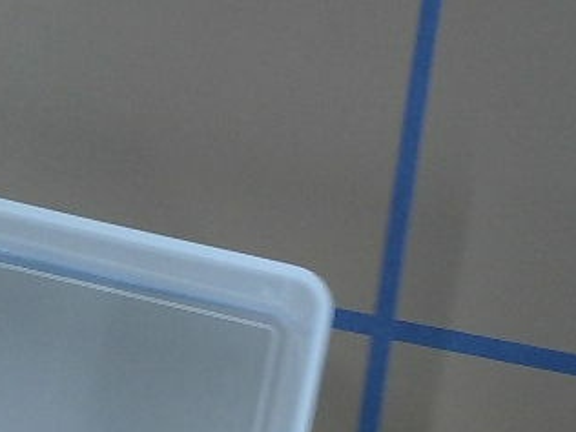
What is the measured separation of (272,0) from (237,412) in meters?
0.202

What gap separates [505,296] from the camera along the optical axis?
0.404 meters

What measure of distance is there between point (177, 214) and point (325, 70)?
101 mm

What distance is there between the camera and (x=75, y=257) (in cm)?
37.4

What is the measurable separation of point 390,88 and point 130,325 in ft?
0.559

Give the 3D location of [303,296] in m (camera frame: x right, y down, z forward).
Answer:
(0.007, 0.038, 0.400)

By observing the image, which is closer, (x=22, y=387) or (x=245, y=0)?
(x=22, y=387)

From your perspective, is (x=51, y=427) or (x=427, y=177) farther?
(x=427, y=177)

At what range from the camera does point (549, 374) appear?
0.398m

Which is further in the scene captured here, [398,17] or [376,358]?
[398,17]

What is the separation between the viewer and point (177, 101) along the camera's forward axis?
0.417m

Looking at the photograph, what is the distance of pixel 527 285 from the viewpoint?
0.406 metres

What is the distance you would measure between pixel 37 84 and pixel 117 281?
0.342 feet

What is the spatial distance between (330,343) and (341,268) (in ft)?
0.118

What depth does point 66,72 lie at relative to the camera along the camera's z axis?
41.8 centimetres

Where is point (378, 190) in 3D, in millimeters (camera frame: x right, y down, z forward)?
(43, -12, 412)

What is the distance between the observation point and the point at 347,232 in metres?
0.408

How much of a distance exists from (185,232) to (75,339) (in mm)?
72

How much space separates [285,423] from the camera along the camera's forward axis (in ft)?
1.273

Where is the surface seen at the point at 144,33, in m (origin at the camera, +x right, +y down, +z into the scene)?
(-0.070, -0.089, 0.423)

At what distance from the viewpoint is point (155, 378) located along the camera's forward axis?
39.0 cm
